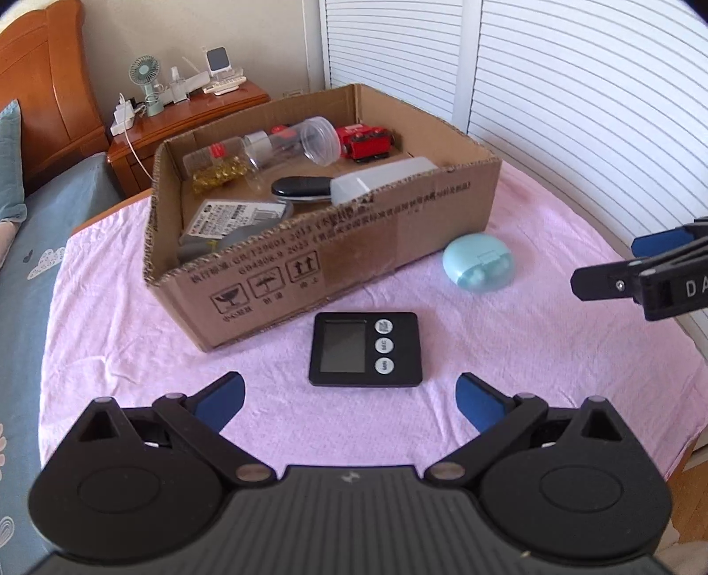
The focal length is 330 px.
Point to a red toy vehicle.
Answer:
[365,142]

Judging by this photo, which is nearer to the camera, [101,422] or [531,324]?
[101,422]

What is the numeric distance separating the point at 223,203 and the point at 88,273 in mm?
179

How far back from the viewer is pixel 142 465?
0.177 ft

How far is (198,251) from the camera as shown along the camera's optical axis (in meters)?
0.195

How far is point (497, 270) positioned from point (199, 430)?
222 millimetres

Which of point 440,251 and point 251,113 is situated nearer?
point 440,251

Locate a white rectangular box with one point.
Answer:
[381,179]

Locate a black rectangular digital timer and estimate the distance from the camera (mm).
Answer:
(365, 350), 204 mm

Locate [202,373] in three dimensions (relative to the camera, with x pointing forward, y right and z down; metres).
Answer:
(0.205, -0.101, 0.052)

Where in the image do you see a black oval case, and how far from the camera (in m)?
(301, 188), 0.259 m

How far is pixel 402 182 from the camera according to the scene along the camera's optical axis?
0.614 feet

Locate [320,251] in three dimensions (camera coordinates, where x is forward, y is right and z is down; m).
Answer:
(0.195, -0.018, -0.027)

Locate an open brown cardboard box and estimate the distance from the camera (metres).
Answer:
(354,266), 0.220 metres

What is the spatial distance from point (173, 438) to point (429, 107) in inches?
34.35

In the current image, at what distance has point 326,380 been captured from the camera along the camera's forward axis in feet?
0.633

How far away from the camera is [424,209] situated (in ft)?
0.695

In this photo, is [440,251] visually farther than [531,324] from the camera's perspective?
Yes

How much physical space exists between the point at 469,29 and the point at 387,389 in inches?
25.76

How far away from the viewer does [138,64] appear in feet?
2.116

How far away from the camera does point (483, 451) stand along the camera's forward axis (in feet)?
0.214

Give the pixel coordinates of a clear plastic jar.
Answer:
(305, 142)

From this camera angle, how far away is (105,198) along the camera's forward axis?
2.050ft
